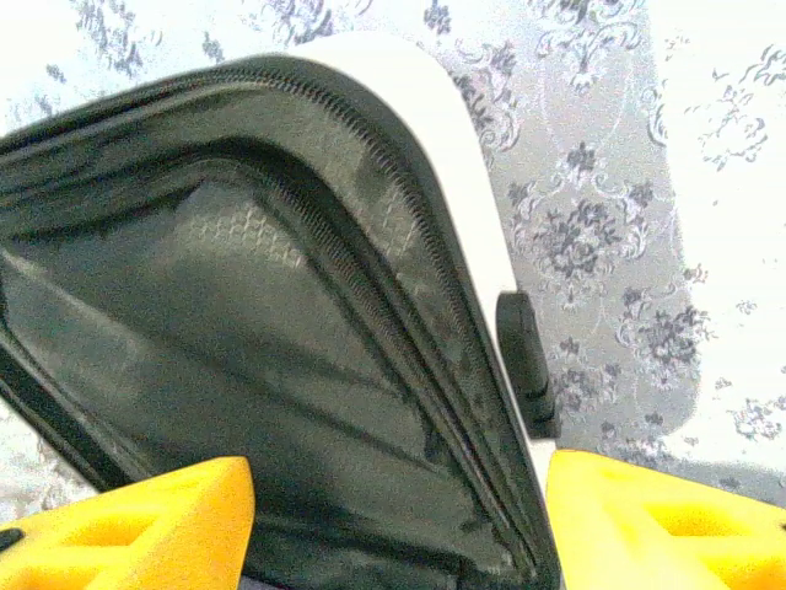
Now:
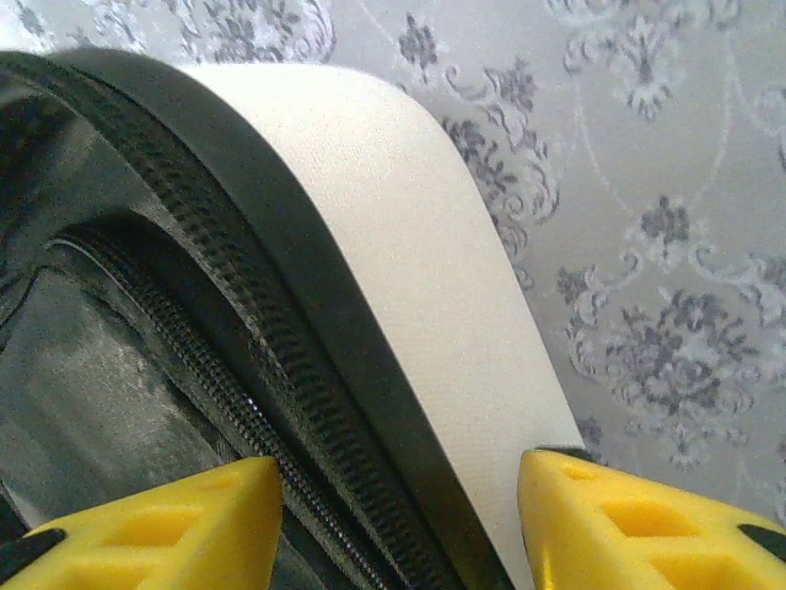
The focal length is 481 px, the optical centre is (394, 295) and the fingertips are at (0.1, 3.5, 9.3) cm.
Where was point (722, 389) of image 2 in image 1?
[598, 261]
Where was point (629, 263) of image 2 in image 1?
[556, 182]
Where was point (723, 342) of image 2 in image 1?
[603, 232]
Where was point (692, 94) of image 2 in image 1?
[607, 83]
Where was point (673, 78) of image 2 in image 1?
[599, 72]
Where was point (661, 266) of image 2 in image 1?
[575, 185]
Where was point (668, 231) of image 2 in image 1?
[582, 164]
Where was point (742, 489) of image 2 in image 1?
[600, 322]
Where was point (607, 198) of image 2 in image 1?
[549, 140]
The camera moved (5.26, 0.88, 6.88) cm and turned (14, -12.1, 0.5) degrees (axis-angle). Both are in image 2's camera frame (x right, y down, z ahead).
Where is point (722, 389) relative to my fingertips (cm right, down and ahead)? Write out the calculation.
Match in image 1: (598, 261)
Lens distortion: small, but the shift is too small to rely on once the turn is undone
Depth ≈ 15.1 cm
Right of the camera = (x - centre x) × depth / focal length = (722 - 394) × 15.1 / 481 = 10.3 cm
Down from the camera = (y - centre y) × depth / focal length = (389 - 295) × 15.1 / 481 = 3.0 cm
Offset = (right, down, depth) - fingertips = (10.3, 3.0, 15.1) - (0.1, 3.5, 9.3) = (10.2, -0.5, 5.8) cm
Is that point where the fingertips would close? no
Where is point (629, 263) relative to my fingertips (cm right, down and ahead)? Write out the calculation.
Match in image 1: (556, 182)
Lens distortion: small
Without the rotation = (556, 182) rotated by (-14, 12.1, -0.5) degrees = (673, 295)
Shift in x = 673 - 629 = 44 px
Pixels from centre = 673 - 394 = 279 px
Depth = (focal length × move right - pixels from centre × move ahead) / shift = (481 × 5.26 - 279 × 6.88) / 44 = (2530.06 - 1919.52) / 44 = 610.54 / 44 = 13.9 cm
Right of the camera = (x - centre x) × depth / focal length = (629 - 394) × 13.9 / 481 = 6.8 cm
Down from the camera = (y - centre y) × depth / focal length = (263 - 295) × 13.9 / 481 = -0.9 cm
Offset = (right, down, depth) - fingertips = (6.8, -0.9, 13.9) - (0.1, 3.5, 9.3) = (6.7, -4.4, 4.6) cm
Is that point where the fingertips would close? no
